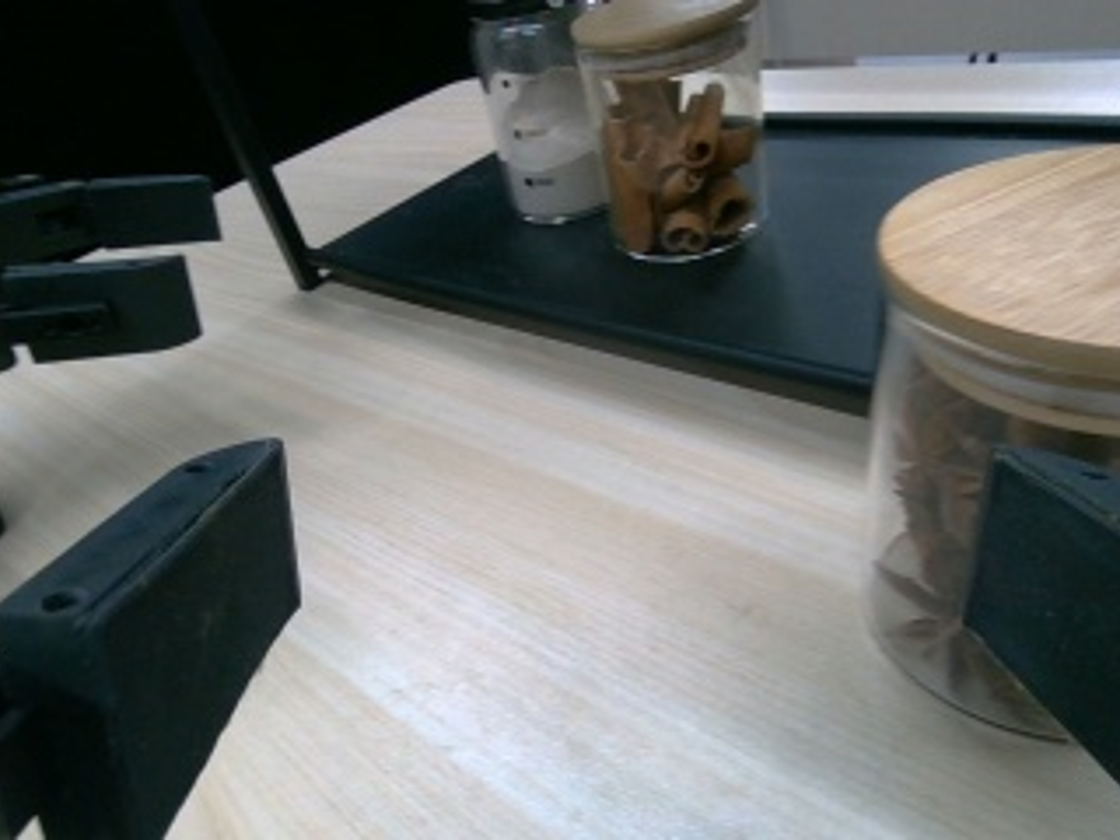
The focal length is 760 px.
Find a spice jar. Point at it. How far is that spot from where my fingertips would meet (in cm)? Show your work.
Where the fingertips would meet: pixel (617, 466), depth ≈ 11.2 cm
Spice jar: pixel (666, 54), depth ≈ 26.1 cm
Forward = object depth − fingertip depth = 26.1 − 11.2 = 14.9 cm
Right of the fingertips ≈ 2.9 cm
Down from the fingertips ≈ -13.3 cm
Distance = √(forward² + right² + down²) = √(14.9² + 2.9² + (-13.3)²) = 20.2 cm
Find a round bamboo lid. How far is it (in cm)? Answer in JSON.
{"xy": [1100, 257], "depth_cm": 11.9}
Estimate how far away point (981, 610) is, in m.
0.092
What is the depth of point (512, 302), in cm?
31.3
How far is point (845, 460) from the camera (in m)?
0.218
